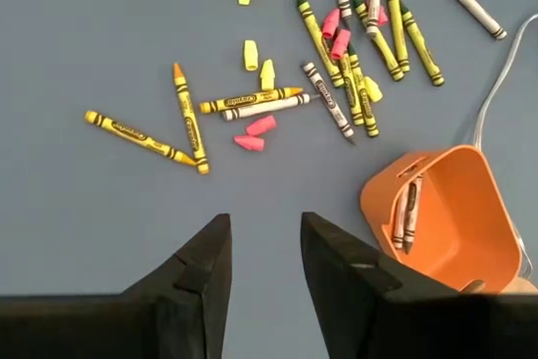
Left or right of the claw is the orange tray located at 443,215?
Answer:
right
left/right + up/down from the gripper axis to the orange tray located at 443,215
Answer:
right 21.1 cm and down 10.1 cm
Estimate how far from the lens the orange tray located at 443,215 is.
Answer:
34.4 cm
